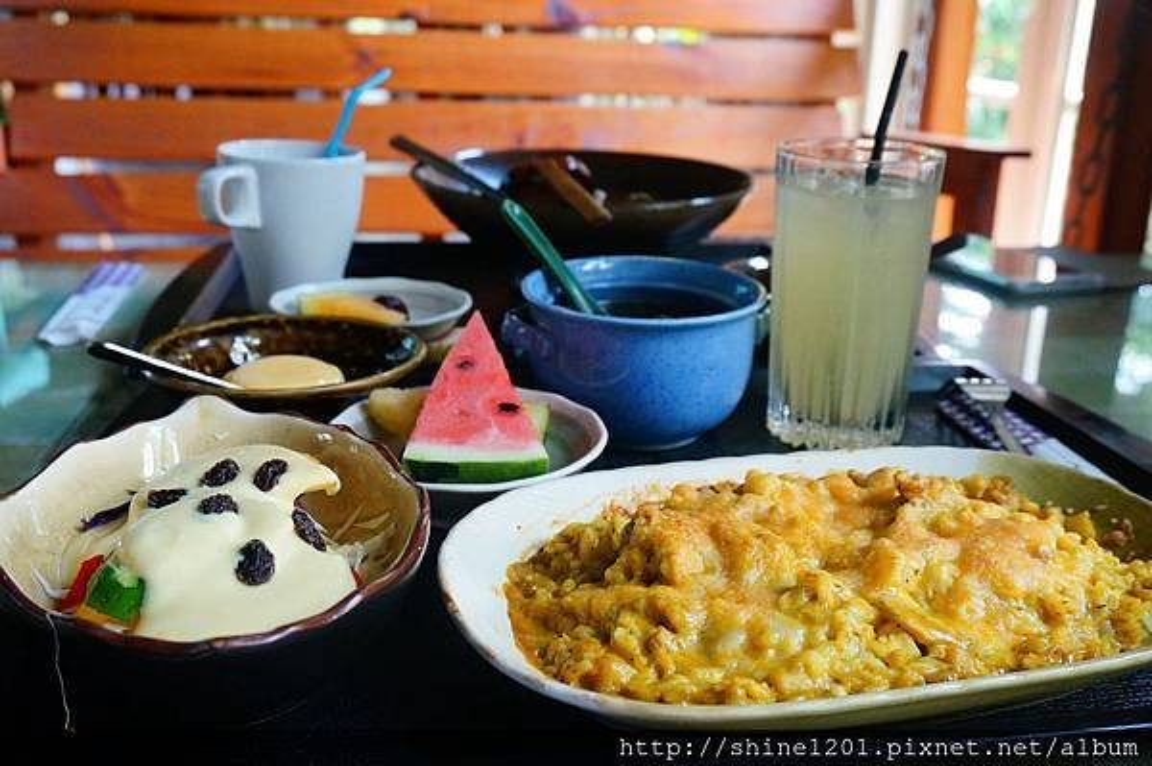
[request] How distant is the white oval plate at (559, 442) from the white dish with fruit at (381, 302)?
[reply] 18.5 centimetres
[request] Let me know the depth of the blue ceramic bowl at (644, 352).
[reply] 70.1 centimetres
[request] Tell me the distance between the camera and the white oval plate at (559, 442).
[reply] 69.8 centimetres
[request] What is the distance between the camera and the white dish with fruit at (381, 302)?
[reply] 84.1 centimetres
